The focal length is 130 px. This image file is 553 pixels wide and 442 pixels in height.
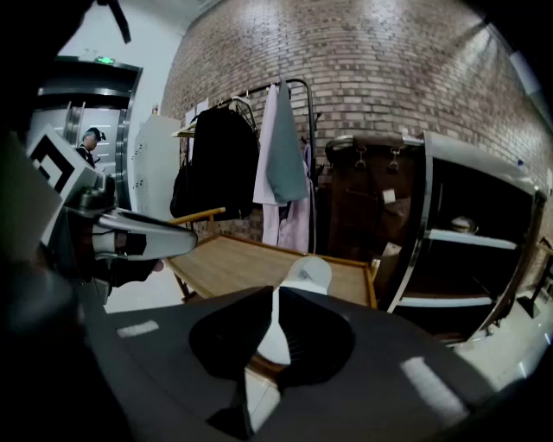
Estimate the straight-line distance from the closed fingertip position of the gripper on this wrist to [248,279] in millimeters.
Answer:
256

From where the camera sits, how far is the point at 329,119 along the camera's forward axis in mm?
672

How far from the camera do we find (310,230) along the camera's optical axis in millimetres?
558

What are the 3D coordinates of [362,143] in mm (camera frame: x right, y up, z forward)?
(249, 227, 310)

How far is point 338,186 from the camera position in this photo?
42.0cm

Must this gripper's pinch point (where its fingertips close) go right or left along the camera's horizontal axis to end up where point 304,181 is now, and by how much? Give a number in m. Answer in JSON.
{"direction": "right", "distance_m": 0.097}

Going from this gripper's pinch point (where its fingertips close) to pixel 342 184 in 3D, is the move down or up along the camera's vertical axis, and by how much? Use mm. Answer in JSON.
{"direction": "up", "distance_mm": 177}

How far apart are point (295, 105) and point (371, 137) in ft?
2.360

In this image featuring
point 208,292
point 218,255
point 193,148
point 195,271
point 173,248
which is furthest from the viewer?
point 193,148

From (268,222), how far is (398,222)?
52.9 centimetres

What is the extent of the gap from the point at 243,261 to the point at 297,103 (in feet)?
3.359

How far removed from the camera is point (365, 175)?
35.4 cm

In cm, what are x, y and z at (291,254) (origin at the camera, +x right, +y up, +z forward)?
(4.7, -11.3, 43.0)

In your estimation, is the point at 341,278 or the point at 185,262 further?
the point at 185,262

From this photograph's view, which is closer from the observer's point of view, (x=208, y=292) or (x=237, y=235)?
(x=208, y=292)

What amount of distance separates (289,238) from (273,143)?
38.6cm

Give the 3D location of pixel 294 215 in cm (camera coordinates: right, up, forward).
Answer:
(7.0, 2.3, 54.8)

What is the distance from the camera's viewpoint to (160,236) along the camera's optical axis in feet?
0.334

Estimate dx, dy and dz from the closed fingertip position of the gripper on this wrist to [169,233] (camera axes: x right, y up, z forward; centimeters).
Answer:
(-10.3, 4.0, 0.4)

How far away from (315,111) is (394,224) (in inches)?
32.49

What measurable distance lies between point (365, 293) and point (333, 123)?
90.3 centimetres

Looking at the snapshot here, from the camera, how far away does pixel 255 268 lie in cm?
37.1

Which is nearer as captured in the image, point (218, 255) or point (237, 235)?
point (218, 255)

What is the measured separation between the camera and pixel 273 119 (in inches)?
15.66

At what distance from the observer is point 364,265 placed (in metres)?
0.332

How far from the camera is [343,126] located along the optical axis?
651 millimetres

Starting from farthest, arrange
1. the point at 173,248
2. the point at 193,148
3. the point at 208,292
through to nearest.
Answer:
the point at 193,148 → the point at 208,292 → the point at 173,248
